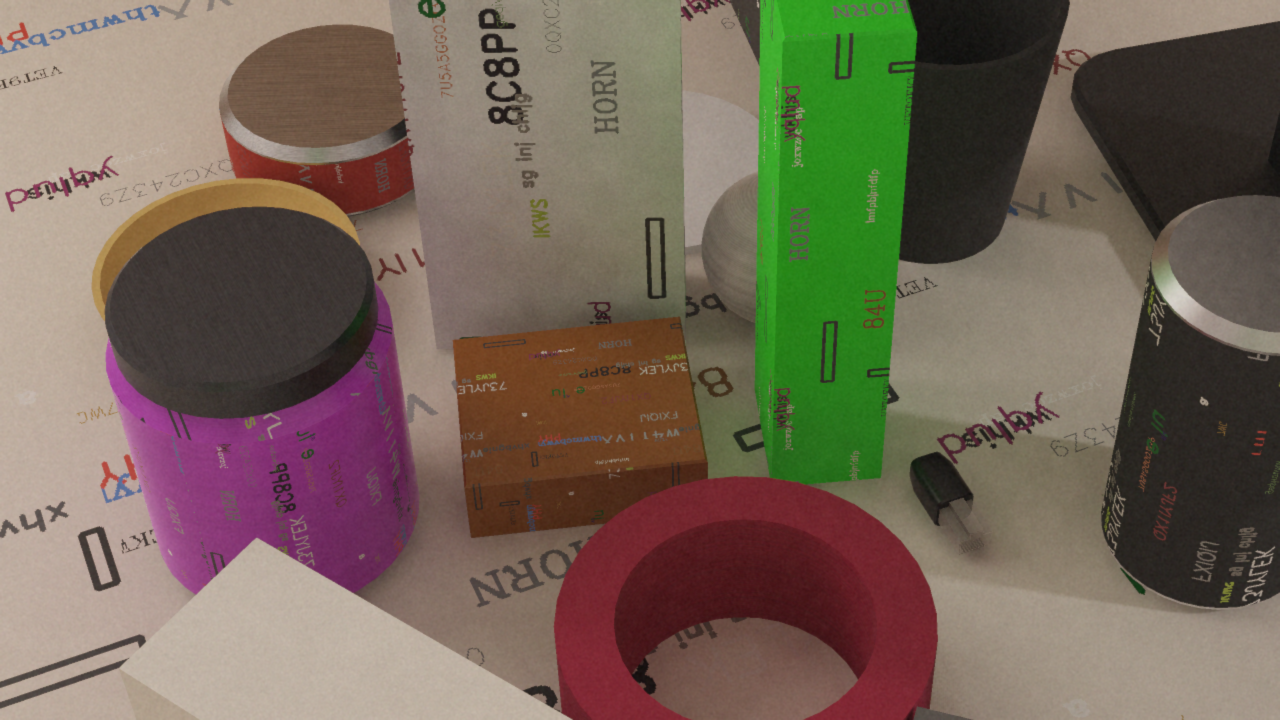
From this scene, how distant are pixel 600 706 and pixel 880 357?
15.2 centimetres

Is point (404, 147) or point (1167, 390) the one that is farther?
point (404, 147)

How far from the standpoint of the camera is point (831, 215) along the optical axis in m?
0.620

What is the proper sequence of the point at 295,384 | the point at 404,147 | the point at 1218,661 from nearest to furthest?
the point at 295,384 < the point at 1218,661 < the point at 404,147

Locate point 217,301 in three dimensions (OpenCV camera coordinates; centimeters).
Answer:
(-12.5, -1.7, 62.2)

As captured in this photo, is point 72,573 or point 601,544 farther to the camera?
point 72,573

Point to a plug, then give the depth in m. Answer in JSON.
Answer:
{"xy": [949, 502], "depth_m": 0.683}

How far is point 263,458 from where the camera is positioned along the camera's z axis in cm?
61.5

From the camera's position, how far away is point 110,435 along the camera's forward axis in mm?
731

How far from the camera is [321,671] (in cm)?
56.9

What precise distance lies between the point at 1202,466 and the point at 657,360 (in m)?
0.188

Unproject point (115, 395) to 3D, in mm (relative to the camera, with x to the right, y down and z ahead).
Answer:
(-156, 11, 626)

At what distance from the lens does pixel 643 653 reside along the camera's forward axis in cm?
65.5

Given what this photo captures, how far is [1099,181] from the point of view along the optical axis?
31.91 inches

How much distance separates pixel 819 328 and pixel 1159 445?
109mm

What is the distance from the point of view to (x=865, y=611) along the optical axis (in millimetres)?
622

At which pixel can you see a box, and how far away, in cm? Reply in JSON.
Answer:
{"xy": [574, 423], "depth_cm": 69.2}

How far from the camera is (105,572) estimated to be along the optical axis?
0.688 metres

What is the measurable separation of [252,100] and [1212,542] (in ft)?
1.294
